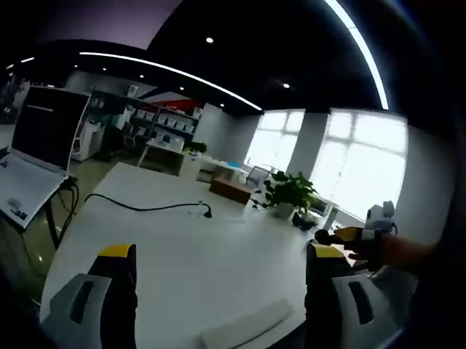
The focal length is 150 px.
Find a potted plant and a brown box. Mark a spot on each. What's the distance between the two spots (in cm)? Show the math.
Potted plant: at (288, 194), depth ≈ 105.0 cm
Brown box: at (237, 192), depth ≈ 110.3 cm
Difference in the image plane ≈ 37.6 cm
Depth difference = 110.3 − 105.0 = 5.3 cm
Total distance = √(difference in the image plane² + depth difference²) = √(37.6² + 5.3²) = 38.0 cm
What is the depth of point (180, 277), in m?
0.308
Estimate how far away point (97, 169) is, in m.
2.366
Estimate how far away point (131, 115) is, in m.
4.392
